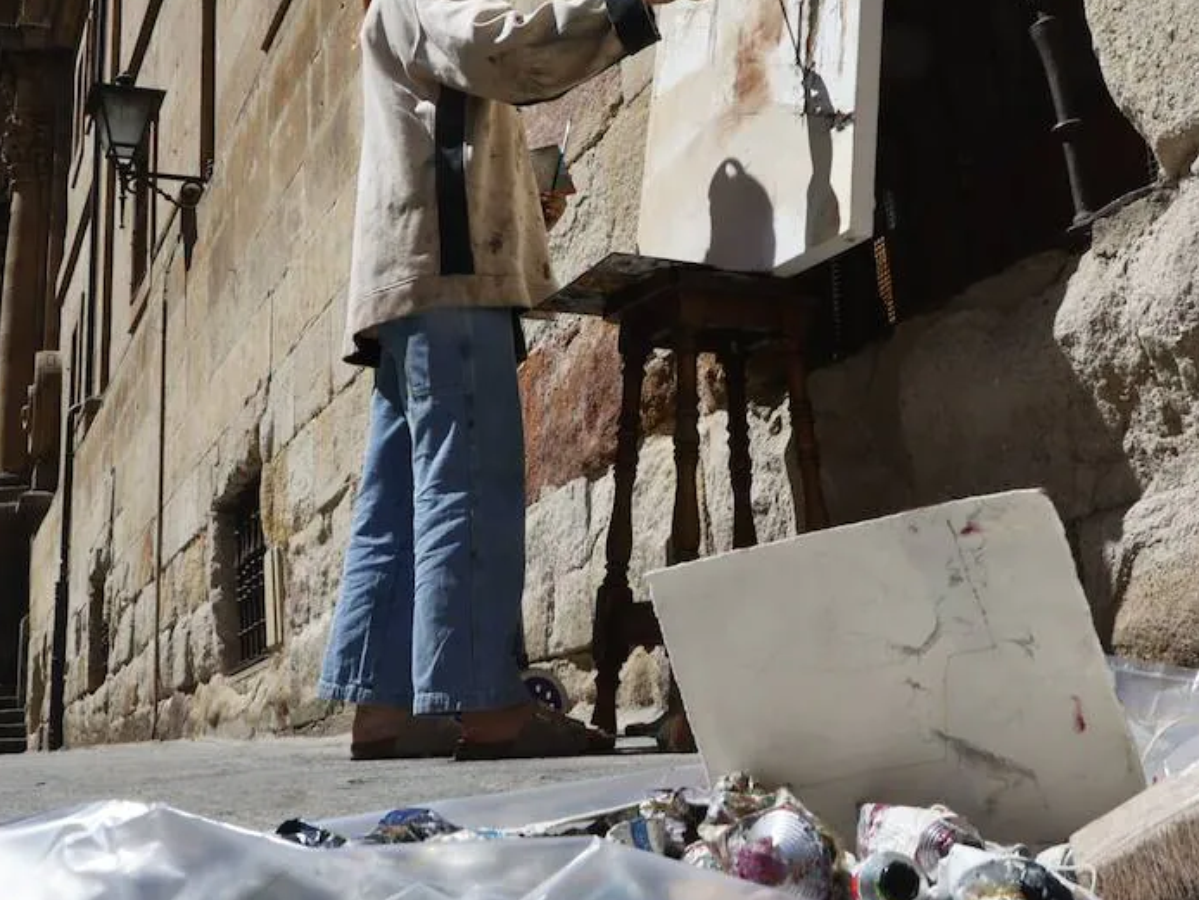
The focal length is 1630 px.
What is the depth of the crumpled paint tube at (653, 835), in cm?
136.9
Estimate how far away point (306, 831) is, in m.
1.495
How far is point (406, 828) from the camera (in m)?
1.513
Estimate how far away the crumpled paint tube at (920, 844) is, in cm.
127.1
